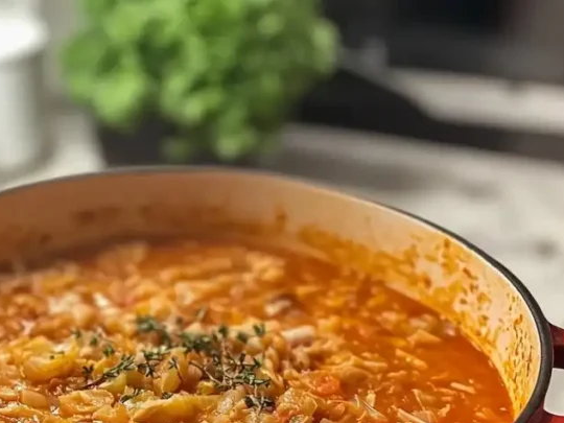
The straight-line distance between pixel [535, 22] and the black planter pot at [150, 147] is 0.30 m.
From the lens, the black planter pot at [150, 147] is about 1.18 m away.
Pixel [535, 22] appears at a camera distance of 1.24 m.
Pixel [335, 119] lies at roughly 1.32 m from the camera.
The distance between the lens and pixel [490, 233] is 1.18 m.
From the viewpoint of this photo, pixel [151, 139] is 1.18 m away.
